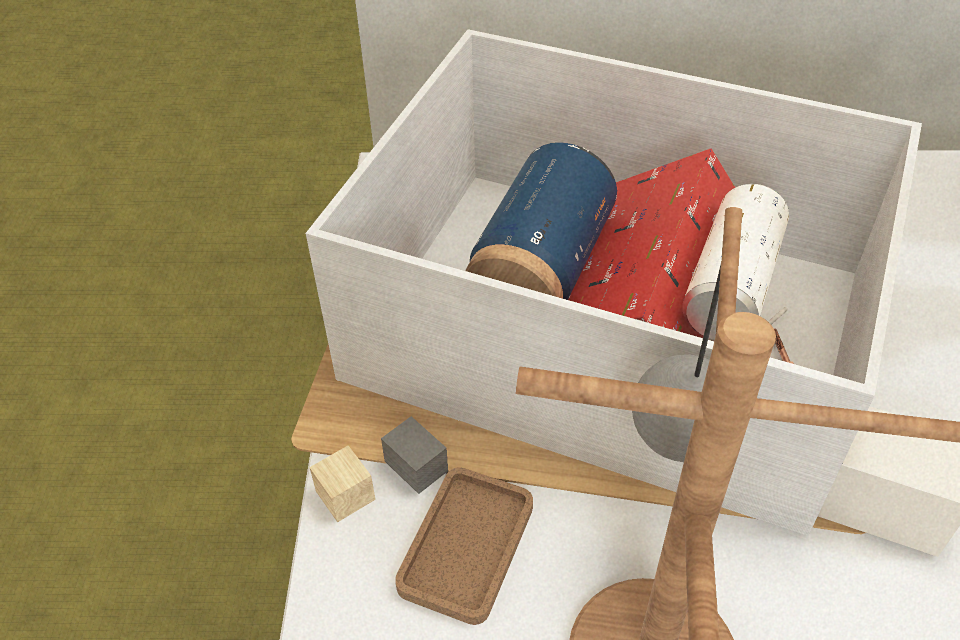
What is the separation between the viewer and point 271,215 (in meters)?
2.368

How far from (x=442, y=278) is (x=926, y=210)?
1.846 feet

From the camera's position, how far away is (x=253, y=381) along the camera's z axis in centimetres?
200.8

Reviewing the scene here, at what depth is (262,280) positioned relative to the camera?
7.259 ft

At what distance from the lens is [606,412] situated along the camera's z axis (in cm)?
69.6

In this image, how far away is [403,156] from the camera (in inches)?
31.42

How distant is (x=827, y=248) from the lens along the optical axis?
2.879 feet

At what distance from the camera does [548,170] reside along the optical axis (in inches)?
28.85

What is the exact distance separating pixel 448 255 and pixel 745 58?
1.539 ft

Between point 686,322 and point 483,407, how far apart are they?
0.176 meters

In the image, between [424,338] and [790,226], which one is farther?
[790,226]

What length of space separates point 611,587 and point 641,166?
410mm

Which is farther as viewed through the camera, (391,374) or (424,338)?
(391,374)

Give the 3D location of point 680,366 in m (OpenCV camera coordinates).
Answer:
(0.121, 0.028, 0.568)

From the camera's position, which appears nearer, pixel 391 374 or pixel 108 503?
pixel 391 374

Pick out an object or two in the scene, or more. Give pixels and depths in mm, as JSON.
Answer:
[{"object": "block", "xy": [343, 483], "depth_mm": 705}, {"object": "tray", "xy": [465, 546], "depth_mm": 703}]

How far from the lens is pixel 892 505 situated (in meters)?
0.671

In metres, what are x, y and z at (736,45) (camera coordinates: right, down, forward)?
(0.299, -0.320, 1.102)
